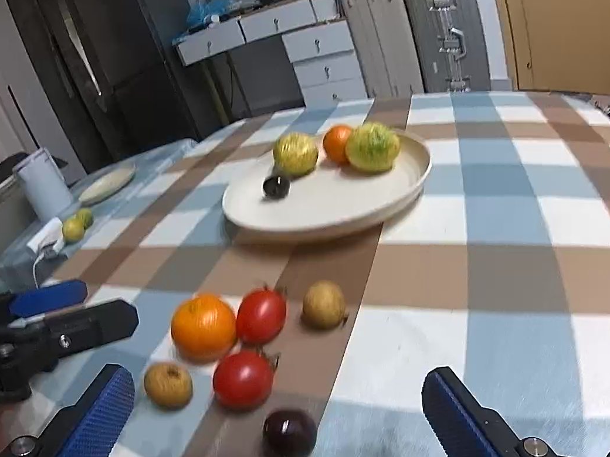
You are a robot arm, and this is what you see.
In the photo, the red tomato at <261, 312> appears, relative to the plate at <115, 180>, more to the right.
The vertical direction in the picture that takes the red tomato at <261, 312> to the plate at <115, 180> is up.
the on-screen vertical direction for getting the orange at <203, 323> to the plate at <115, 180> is up
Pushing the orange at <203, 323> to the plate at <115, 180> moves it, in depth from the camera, farther
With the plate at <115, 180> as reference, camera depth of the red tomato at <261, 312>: closer.
